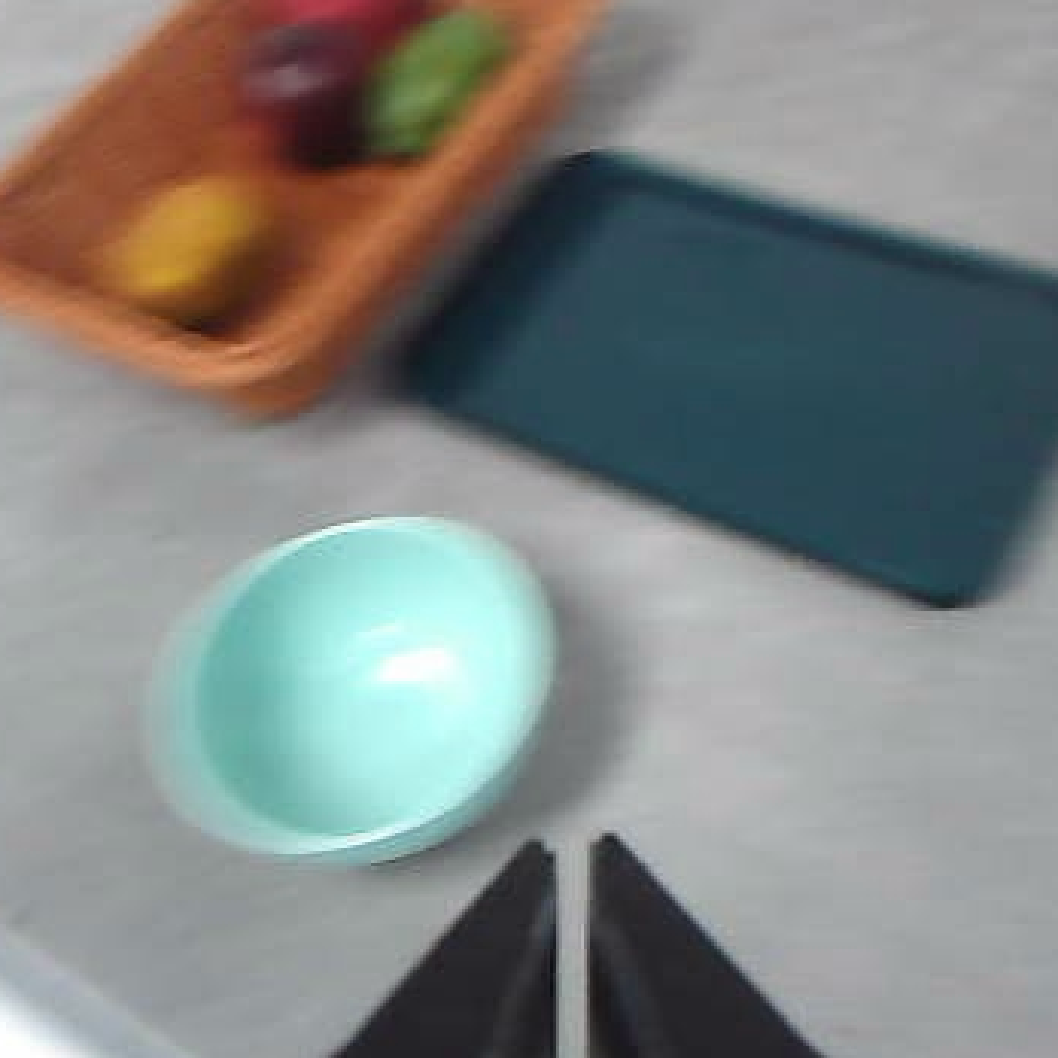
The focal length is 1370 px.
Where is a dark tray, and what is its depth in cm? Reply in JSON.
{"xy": [855, 393], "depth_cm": 54.0}
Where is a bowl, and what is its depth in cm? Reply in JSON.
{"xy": [348, 697], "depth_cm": 48.4}
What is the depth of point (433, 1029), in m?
0.09
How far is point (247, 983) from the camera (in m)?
0.44
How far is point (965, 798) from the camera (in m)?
0.44
